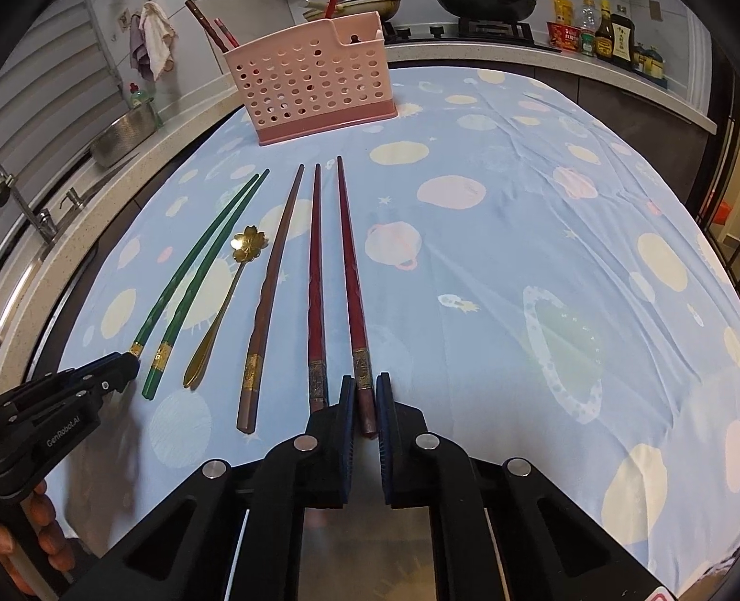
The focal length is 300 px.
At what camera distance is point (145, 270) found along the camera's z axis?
0.222m

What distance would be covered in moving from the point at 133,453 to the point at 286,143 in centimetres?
35.0

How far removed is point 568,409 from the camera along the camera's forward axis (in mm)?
99

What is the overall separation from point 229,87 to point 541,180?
86.7cm

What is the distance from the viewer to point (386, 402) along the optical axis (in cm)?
9.5

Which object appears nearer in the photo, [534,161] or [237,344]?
[237,344]

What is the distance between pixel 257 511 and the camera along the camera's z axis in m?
0.045

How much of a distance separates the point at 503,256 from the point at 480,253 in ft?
0.044

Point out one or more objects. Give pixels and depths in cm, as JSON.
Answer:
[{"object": "outer red chopstick", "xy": [351, 288], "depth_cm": 15.9}]

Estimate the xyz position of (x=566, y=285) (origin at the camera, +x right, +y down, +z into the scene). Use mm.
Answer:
(105, -9, 134)

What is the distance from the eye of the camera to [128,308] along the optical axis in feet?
0.646

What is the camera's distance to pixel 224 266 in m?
0.194

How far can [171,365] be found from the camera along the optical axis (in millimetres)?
152

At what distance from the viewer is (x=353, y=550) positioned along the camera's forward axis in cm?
8.3

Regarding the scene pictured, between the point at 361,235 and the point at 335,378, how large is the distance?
93 millimetres

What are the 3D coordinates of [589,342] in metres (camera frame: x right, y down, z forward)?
(0.106, 0.019, 0.114)

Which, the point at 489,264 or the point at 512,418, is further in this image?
the point at 489,264
